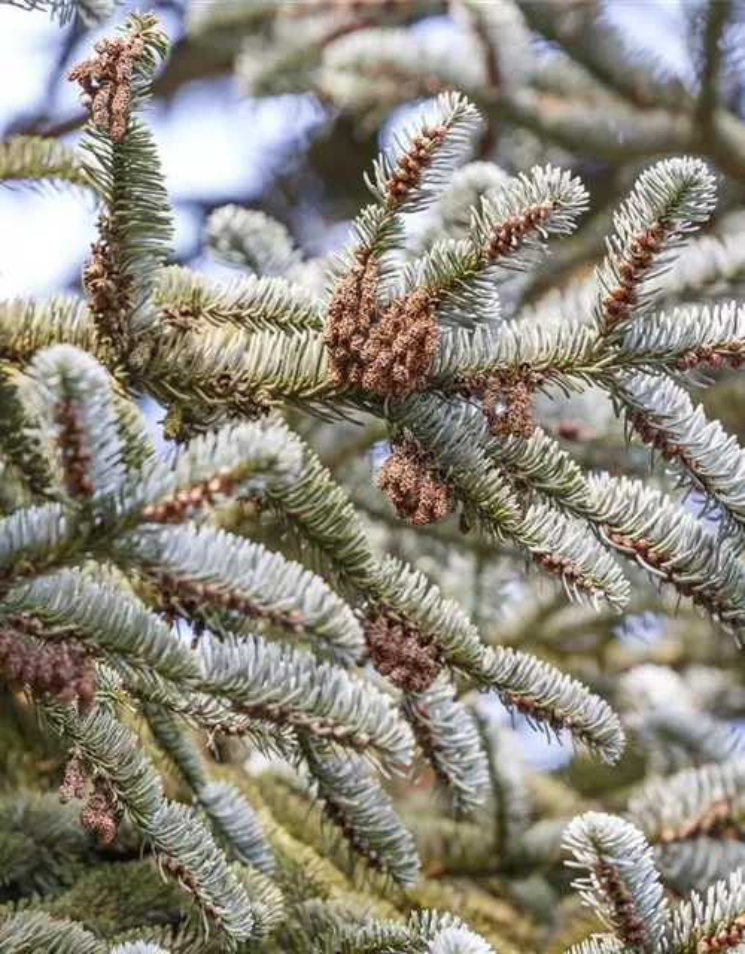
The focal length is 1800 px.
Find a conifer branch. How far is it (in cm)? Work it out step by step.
Position in the image: (125, 184)
Edge pixels: (128, 17), (134, 368)
Apparent span = sqrt((134 - 128)^2 + (368 - 17)^2) = 351 px
True span ≈ 10.3 cm
Distance = focal length * true span / apparent span = 1800 * 10.3 / 351 = 52.8 cm
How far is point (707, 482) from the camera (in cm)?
54.8
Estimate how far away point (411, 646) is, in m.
0.54
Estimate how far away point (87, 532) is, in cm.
45.8
